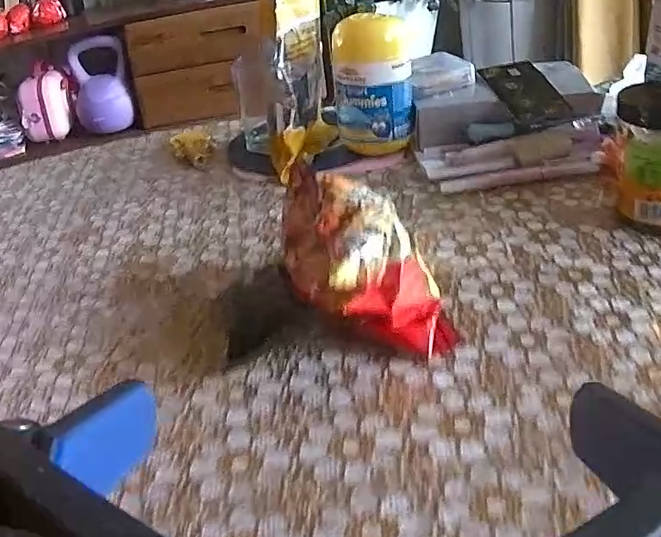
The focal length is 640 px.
1. Depth reading at the flat dark packet at x=254, y=314? No need to be exact.
approximately 31 cm
2. What is the range offset of pixel x=388, y=36 behind pixel x=330, y=374? No need to be exact.
approximately 15 cm
3. Where along the depth axis is pixel x=146, y=483, counting from the camera? No need to be exact.
approximately 26 cm
4. depth of the yellow-lidded jar at x=370, y=90
No need to be exact.
approximately 47 cm
5. I'd like to know the distance between pixel x=330, y=374 and the yellow-lidded jar at x=370, y=90. No need to be exact.
approximately 25 cm
6. Tell me whether pixel x=91, y=316 is closer to the camera than pixel x=571, y=8. (Y/N)
Y
